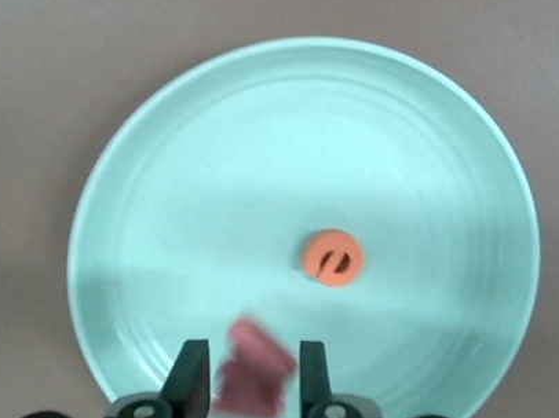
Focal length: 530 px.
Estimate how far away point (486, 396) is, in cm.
24.4
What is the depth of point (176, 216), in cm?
23.1
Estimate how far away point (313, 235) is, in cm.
23.9
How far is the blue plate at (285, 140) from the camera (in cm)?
22.3
